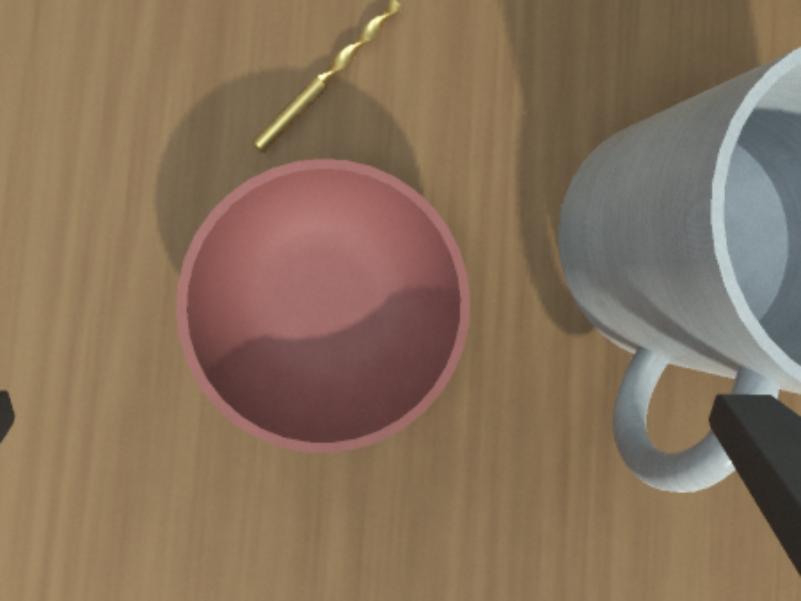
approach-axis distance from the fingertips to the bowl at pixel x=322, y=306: 114 millimetres
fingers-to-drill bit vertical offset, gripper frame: up: 9 millimetres
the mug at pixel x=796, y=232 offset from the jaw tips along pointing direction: 139 millimetres
